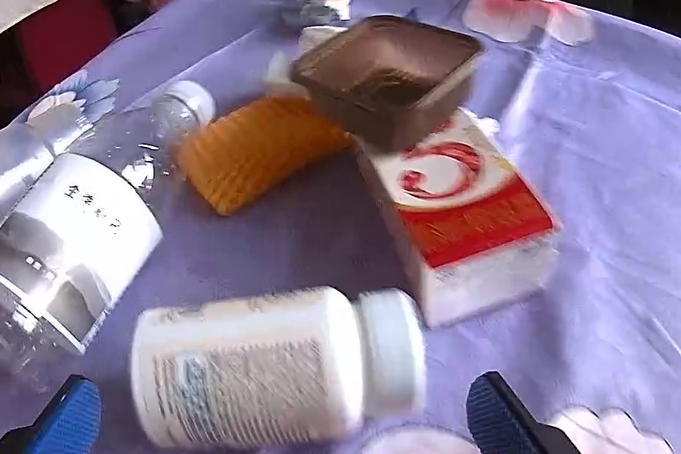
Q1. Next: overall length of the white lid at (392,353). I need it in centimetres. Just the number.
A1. 3.7

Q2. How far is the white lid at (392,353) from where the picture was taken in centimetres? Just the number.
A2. 11.9

